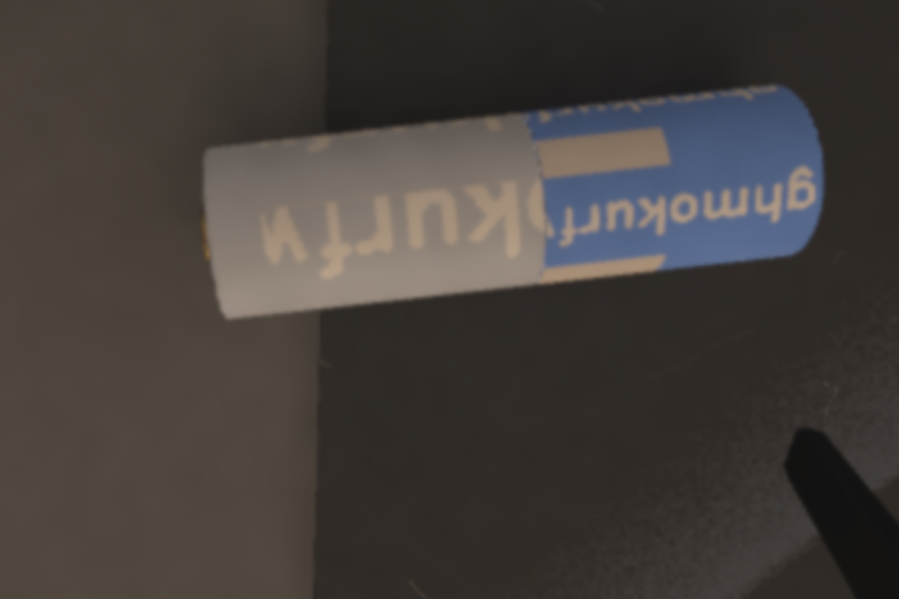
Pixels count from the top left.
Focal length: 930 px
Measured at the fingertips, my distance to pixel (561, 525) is 3.0 inches.
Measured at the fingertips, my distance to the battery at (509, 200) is 1.3 inches.
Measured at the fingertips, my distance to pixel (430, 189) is 1.2 inches.
